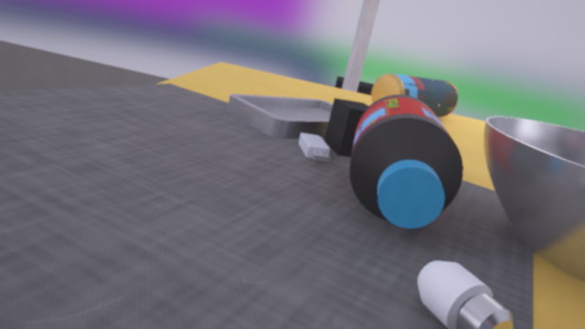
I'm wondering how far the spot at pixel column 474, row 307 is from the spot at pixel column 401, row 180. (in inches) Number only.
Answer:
2.6
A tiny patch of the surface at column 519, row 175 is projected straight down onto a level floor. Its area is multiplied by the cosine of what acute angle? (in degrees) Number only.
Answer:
69
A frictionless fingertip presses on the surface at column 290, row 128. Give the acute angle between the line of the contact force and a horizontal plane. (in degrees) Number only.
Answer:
0
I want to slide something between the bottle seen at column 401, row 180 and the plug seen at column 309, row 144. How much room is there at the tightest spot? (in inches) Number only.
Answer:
0.8
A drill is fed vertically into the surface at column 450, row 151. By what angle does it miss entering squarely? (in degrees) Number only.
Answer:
52
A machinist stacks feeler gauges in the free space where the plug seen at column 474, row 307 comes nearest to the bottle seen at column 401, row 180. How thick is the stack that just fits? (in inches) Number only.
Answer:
1.1
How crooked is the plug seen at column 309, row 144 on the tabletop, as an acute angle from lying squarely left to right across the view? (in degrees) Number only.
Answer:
80
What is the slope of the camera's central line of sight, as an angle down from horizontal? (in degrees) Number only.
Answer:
18
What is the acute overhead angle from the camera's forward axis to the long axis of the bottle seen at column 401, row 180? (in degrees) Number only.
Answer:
6
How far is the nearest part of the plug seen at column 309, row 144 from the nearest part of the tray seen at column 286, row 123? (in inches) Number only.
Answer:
0.4
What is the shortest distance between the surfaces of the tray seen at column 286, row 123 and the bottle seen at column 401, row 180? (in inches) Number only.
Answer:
2.3
